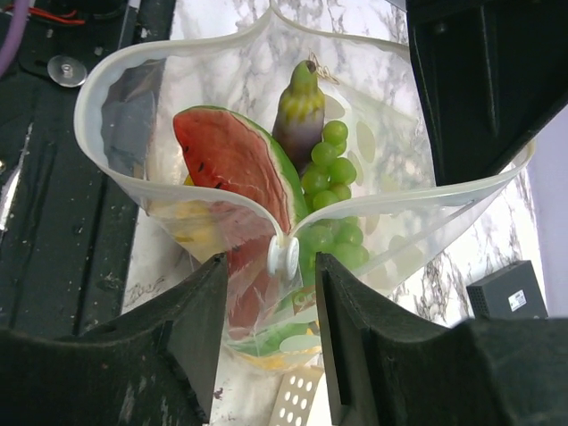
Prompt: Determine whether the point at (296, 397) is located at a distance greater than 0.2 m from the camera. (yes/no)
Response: yes

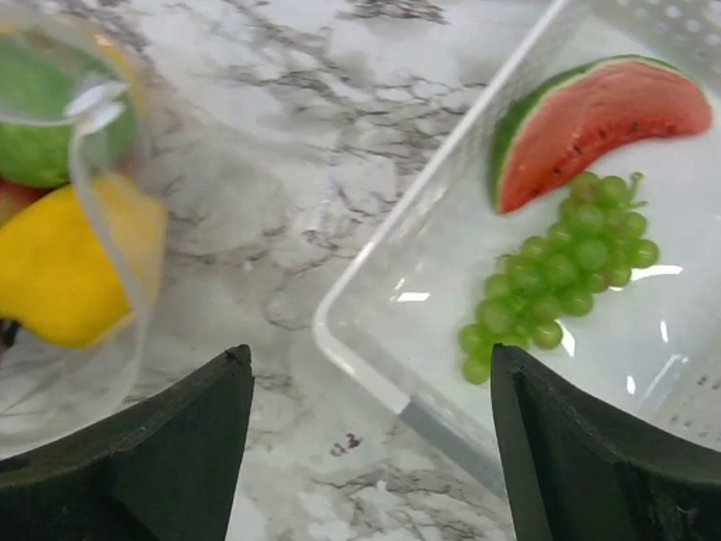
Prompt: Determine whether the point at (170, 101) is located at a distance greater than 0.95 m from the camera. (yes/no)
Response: no

